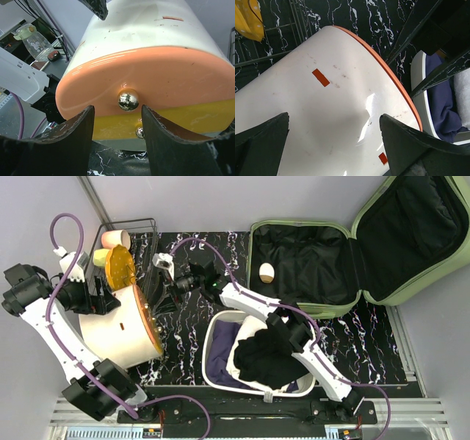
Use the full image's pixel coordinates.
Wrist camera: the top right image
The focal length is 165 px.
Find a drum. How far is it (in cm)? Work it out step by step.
Position in the image: (335, 78)
Endpoints: (277, 160), (392, 73)
Span in the image = sqrt((392 - 277)^2 + (160 - 73)^2) = 144 px
True span ≈ 13.5 cm
Distance from the camera = focal length * true span / span in the image = 165 * 13.5 / 144 = 15.5 cm
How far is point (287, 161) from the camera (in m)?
0.151
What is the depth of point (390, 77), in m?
0.171
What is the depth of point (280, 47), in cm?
38.6
